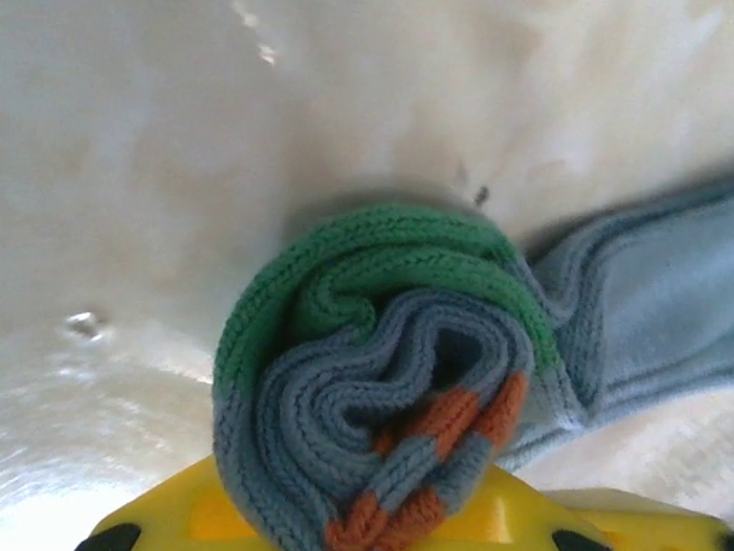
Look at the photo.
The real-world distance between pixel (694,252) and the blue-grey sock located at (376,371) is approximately 7.4 centimeters.
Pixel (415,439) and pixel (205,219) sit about 3.7 centimeters from each other.
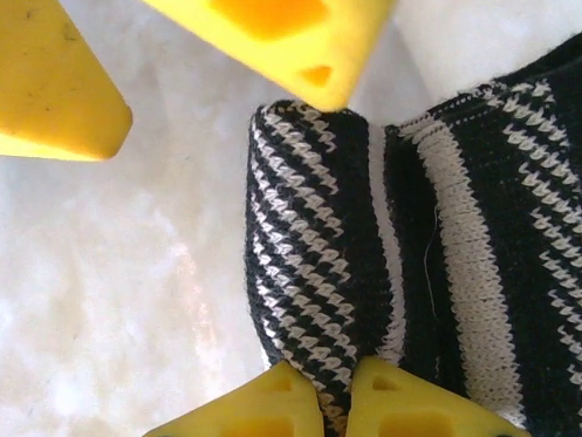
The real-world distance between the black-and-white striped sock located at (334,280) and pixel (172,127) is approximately 8.1 centimeters.
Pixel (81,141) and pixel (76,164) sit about 4.4 centimeters from each other.
